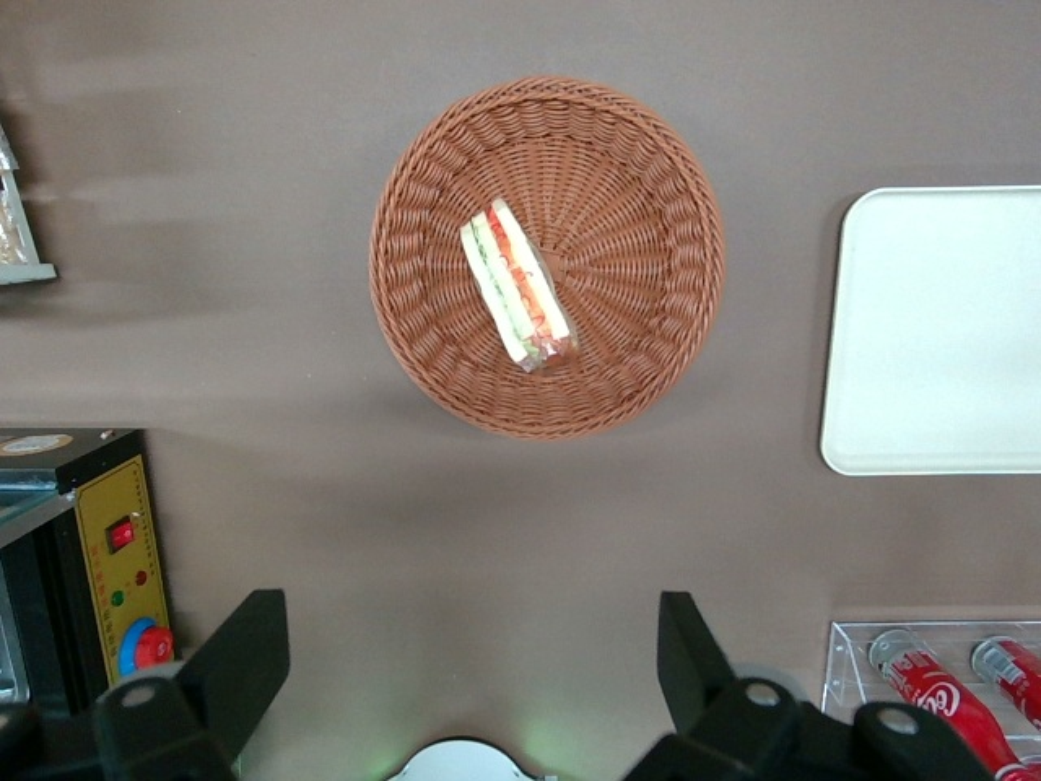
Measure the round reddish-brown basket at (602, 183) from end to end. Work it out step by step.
Real size ~ 29.2 cm
Edge pixels: (547, 78), (547, 438)
Size in pixels = 438 - 78 = 360 px
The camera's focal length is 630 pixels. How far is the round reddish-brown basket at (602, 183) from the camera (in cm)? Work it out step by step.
Depth = focal length * real size / size in pixels = 630 * 29.2 / 360 = 51.1 cm
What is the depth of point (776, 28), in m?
0.526
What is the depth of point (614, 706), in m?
0.687
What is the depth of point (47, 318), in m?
0.596
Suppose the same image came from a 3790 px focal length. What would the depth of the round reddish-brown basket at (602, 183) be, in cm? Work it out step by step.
Depth = focal length * real size / size in pixels = 3790 * 29.2 / 360 = 307.4 cm
